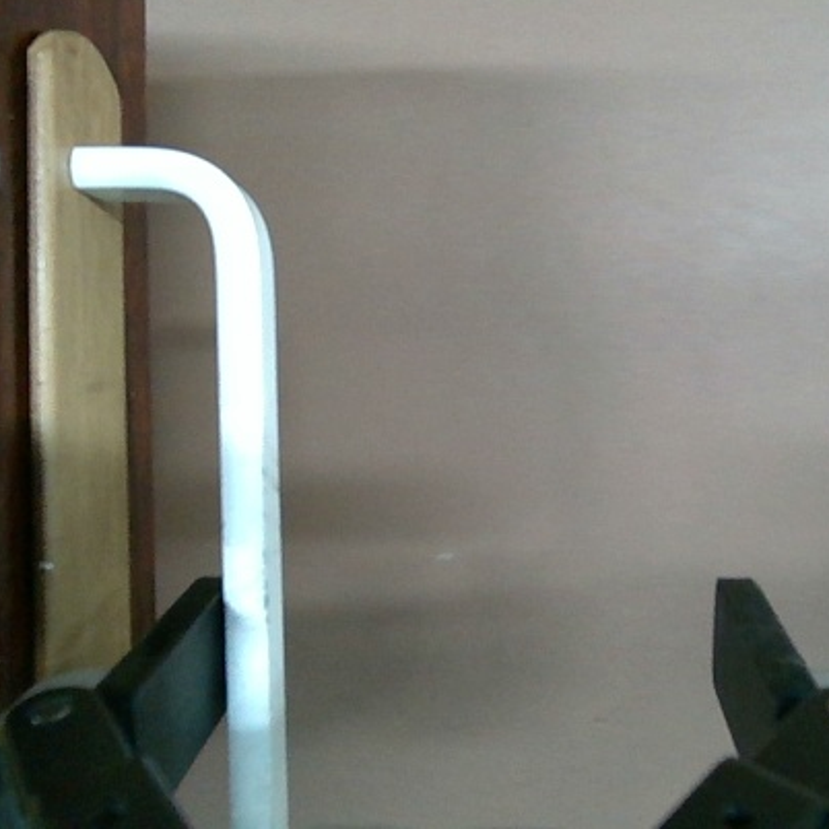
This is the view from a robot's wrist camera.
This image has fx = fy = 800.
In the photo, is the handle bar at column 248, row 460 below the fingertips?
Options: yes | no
no
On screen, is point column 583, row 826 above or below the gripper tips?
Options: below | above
below
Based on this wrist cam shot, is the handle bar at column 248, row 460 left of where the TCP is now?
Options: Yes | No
Yes
